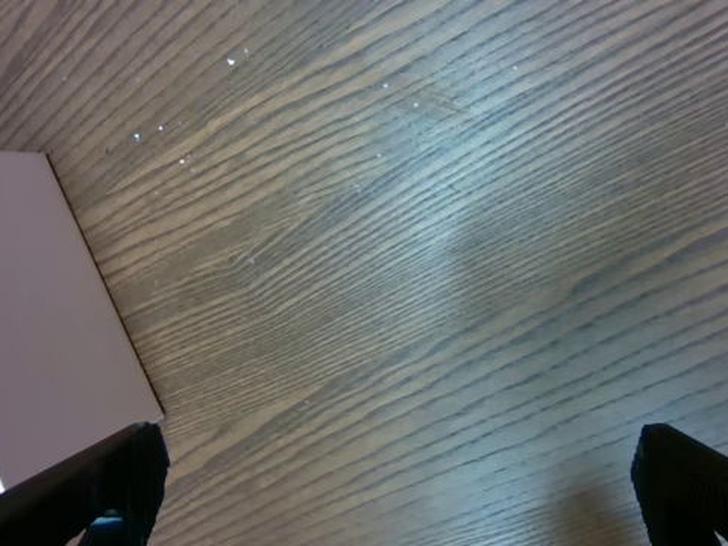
Estimate the camera's range to the spot at column 672, row 196. Report lengths in mm. No need to be exact.

218 mm

What's the z-distance of the spot at column 126, row 49 from the camera? Report lengths in mm. No need to be exact.

291 mm

Does the gap between the lens and the spot at column 389, row 407 exceed 140 mm? Yes or no?

Yes

Checking: how far is the spot at column 599, row 425 from my camera right now? Report lengths in mm. No need to be exact.

247 mm

What is the distance between the camera and the spot at column 370, row 345? Report lengths in mm. No need to be exact.

278 mm

